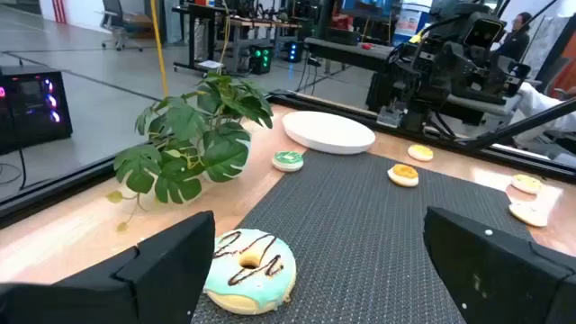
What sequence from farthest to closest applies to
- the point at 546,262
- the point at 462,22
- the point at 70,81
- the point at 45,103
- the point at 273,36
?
the point at 273,36
the point at 70,81
the point at 45,103
the point at 462,22
the point at 546,262

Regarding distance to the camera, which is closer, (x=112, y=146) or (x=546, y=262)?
(x=546, y=262)

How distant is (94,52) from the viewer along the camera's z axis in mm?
4654

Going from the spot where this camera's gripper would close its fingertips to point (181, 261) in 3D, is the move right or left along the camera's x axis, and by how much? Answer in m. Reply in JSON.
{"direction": "left", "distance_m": 0.040}

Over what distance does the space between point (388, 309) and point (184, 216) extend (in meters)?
0.229

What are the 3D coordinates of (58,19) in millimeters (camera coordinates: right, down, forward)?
(-4395, -2771, 5481)

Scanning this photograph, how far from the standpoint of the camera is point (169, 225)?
31.0 cm

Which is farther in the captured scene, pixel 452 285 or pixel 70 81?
pixel 70 81

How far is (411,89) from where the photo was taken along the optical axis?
664 mm

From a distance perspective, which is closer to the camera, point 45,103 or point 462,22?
point 462,22

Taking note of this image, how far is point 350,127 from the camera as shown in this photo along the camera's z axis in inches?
25.25

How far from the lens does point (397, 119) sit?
2.425 ft

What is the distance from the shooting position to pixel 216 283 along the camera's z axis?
8.92 inches

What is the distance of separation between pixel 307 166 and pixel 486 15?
0.399 meters

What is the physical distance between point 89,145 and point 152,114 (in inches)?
85.50

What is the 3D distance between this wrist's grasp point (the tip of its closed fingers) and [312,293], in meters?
0.180

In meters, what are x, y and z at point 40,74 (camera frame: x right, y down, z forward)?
(-1.680, -0.611, 1.937)

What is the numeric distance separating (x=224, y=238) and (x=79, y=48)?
235.40 inches

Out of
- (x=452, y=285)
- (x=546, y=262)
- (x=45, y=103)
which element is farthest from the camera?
(x=45, y=103)

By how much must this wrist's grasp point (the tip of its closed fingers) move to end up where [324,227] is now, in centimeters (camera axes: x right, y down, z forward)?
(3.1, 5.5, 23.9)

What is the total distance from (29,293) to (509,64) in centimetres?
61.5

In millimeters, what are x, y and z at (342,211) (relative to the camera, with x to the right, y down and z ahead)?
(69, 61, 386)

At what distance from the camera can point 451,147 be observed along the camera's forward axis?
67.3cm

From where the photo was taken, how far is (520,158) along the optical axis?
0.662 m

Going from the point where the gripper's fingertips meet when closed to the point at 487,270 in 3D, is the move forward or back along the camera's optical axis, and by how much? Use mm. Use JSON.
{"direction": "back", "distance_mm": 34}

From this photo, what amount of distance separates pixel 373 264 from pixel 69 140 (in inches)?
98.38

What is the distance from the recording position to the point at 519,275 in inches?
2.60
